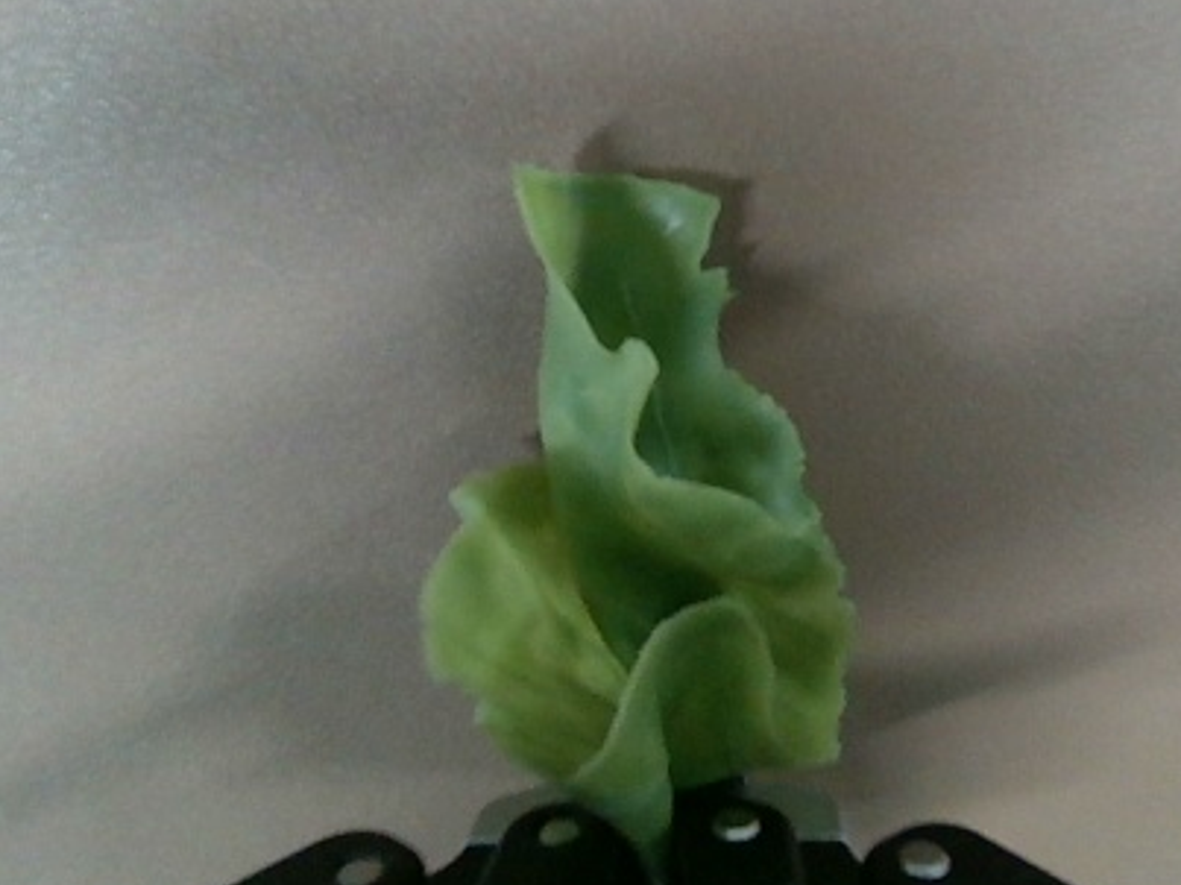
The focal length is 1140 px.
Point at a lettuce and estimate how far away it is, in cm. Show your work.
Position in the image: (637, 608)
Edges: (615, 824), (679, 186)
Apparent size = √((679 - 615)² + (824 - 186)²) = 641 px
Actual size ≈ 6.9 cm
Distance from the camera = focal length × actual size / apparent size = 1140 × 6.9 / 641 = 12.3 cm
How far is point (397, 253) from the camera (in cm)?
13.4
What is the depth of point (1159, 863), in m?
0.17
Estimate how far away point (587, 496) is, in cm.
12.4
